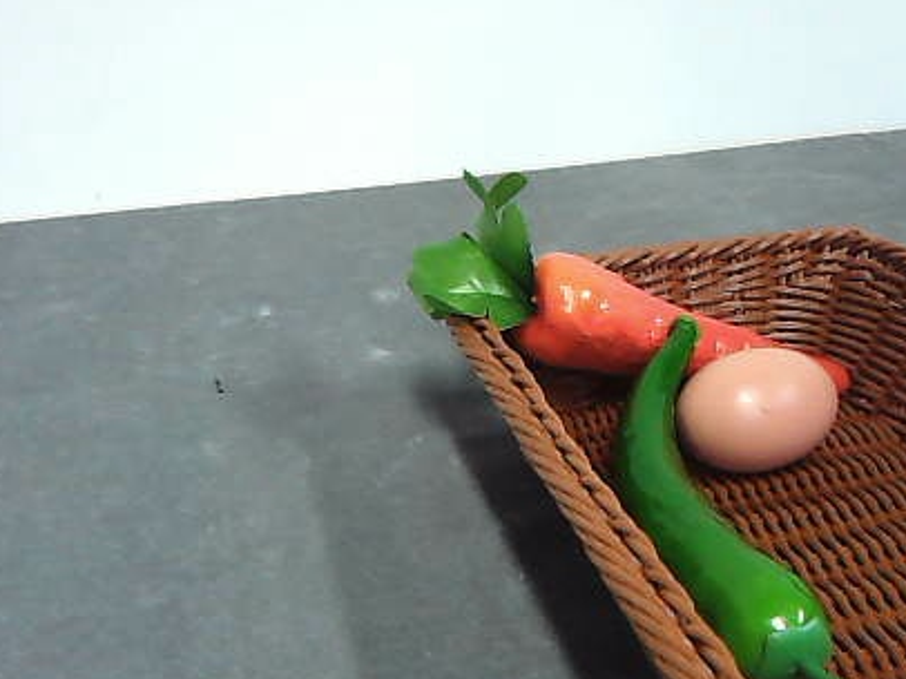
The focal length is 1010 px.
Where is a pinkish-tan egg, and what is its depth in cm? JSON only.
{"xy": [753, 412], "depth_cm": 35.2}
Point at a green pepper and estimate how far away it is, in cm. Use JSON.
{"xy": [768, 617], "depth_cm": 25.6}
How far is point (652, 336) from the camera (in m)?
0.390
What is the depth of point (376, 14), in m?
0.681
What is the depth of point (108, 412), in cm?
46.3
